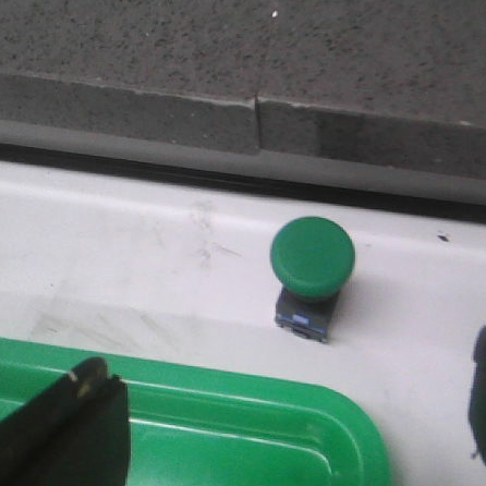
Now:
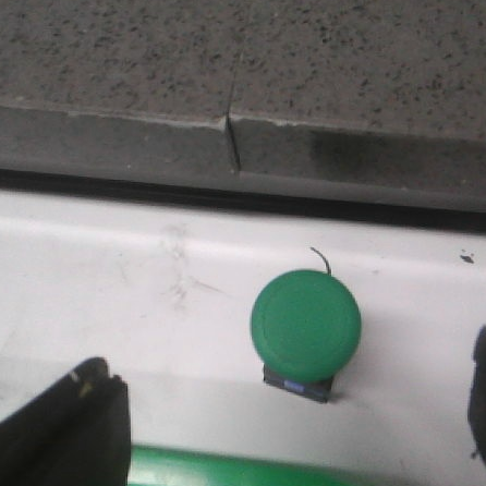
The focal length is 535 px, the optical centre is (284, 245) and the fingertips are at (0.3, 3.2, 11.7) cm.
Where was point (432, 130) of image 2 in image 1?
[410, 114]
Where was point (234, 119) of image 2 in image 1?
[261, 100]
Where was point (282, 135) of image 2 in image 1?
[297, 115]
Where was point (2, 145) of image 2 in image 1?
[75, 119]
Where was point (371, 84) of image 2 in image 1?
[364, 80]
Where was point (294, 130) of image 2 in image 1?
[307, 111]
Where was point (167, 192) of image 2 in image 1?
[197, 175]
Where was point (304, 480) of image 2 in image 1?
[306, 389]
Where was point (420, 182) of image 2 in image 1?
[402, 161]
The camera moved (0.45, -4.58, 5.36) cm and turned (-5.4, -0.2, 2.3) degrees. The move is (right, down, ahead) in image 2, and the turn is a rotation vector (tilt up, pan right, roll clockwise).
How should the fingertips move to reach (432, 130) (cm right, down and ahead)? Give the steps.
Same point in image 1: (410, 114)
Lens distortion: small
Corrected for the turn = (410, 114) rotated by (5.4, 0.2, -2.3) degrees = (409, 54)
Parallax in y = 54 - 130 = -76 px
Pixels from centre = 54 - 245 = -191 px
Depth = (focal length * move down - pixels from centre * move ahead) / parallax = (535 * (-4.58) - (-191) * 5.36) / (-76) = (-2450.3 - (-1023.76)) / (-76) = -1426.54 / (-76) = 18.8 cm
Right of the camera = (x - centre x) * depth / focal length = (432 - 284) * 18.8 / 535 = 5.2 cm
Down from the camera = (y - centre y) * depth / focal length = (130 - 245) * 18.8 / 535 = -4.0 cm
Offset = (right, down, depth) - fingertips = (5.2, -4.0, 18.8) - (0.3, 3.2, 11.7) = (4.9, -7.2, 7.1) cm
If I closed now, would that point be between the fingertips? no
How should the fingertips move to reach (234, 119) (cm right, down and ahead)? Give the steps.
Same point in image 1: (261, 100)
Lens distortion: small
Corrected for the turn = (261, 100) rotated by (5.4, 0.2, -2.3) degrees = (255, 45)
Parallax in y = 45 - 119 = -74 px
Pixels from centre = 45 - 245 = -200 px
Depth = (focal length * move down - pixels from centre * move ahead) / parallax = (535 * (-4.58) - (-200) * 5.36) / (-74) = (-2450.3 - (-1072)) / (-74) = -1378.3 / (-74) = 18.6 cm
Right of the camera = (x - centre x) * depth / focal length = (234 - 284) * 18.6 / 535 = -1.7 cm
Down from the camera = (y - centre y) * depth / focal length = (119 - 245) * 18.6 / 535 = -4.4 cm
Offset = (right, down, depth) - fingertips = (-1.7, -4.4, 18.6) - (0.3, 3.2, 11.7) = (-2.0, -7.6, 6.9) cm
If I closed now, would that point be between the fingertips? no
